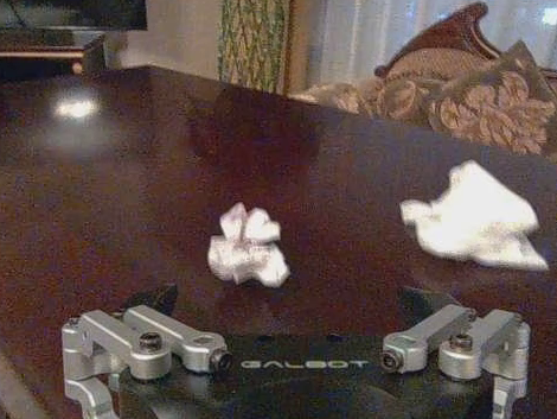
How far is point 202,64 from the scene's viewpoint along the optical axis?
2.95 metres

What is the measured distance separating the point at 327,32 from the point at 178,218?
2.56 m

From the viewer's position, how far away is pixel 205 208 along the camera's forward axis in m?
0.34

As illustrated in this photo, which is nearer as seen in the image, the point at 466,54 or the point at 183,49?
the point at 466,54

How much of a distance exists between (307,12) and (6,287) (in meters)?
2.71

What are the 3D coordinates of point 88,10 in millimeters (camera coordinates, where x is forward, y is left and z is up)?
(2197, 935, 979)

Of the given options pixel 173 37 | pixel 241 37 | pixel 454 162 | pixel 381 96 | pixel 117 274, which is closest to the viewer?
pixel 117 274

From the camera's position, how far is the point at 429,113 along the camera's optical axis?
142.1 centimetres

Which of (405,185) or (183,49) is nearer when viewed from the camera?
(405,185)

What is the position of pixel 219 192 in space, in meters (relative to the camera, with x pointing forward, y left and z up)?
(0.360, 0.046, 0.013)

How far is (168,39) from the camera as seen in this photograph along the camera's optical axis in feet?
8.89

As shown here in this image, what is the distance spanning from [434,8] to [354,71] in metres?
0.54

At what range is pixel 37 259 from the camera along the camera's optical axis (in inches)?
10.73

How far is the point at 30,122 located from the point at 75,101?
0.10m

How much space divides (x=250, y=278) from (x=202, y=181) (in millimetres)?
142

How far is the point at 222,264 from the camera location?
0.810 feet

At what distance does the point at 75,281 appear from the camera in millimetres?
253

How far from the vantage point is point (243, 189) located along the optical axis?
0.37m

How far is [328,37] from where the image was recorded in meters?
2.64

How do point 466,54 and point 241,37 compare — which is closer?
point 466,54

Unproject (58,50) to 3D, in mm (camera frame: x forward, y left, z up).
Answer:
(2188, 1073, 776)

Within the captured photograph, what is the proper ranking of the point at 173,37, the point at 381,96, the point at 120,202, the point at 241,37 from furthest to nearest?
the point at 173,37
the point at 241,37
the point at 381,96
the point at 120,202

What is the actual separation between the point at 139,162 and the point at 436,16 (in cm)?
224.8
